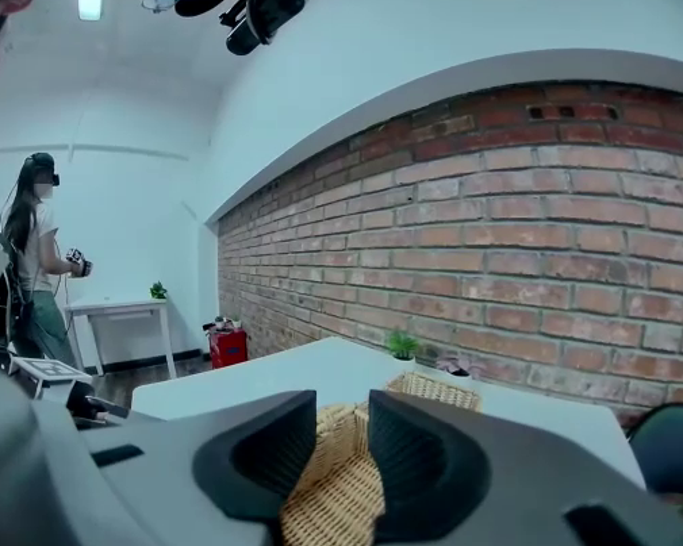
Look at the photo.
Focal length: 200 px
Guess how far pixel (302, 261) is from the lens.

81.4 cm

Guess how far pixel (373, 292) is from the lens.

57.6 cm

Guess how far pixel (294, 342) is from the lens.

86.1 cm

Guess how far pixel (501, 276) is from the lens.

35.6 cm

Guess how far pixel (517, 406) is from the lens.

26.6 cm

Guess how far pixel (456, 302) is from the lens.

42.0 cm

